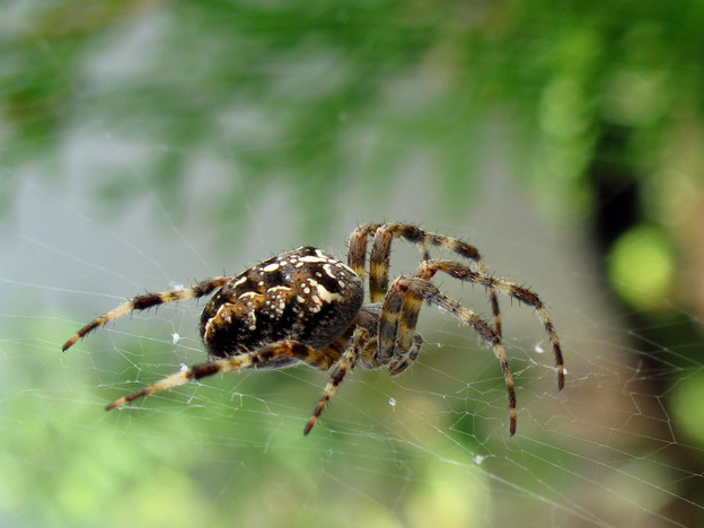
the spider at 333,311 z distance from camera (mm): 61
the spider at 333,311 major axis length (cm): 3.4
